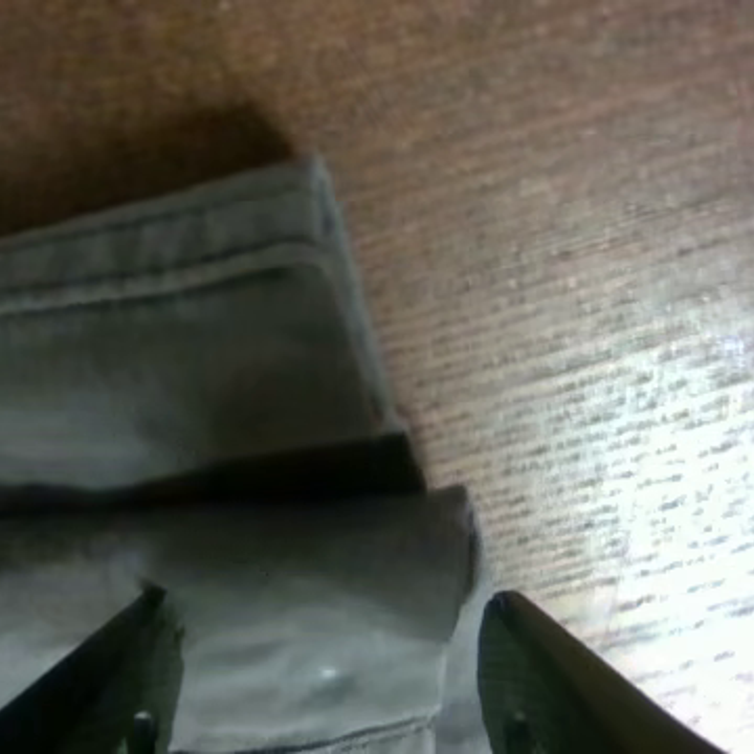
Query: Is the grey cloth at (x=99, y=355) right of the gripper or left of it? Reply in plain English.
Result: To bring the tool in line with the grey cloth at (x=99, y=355), nudge it left.
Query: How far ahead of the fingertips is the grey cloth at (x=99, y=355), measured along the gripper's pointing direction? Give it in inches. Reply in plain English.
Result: In the gripper's forward direction, the gap from the tips to the grey cloth at (x=99, y=355) measures 0.5 inches.
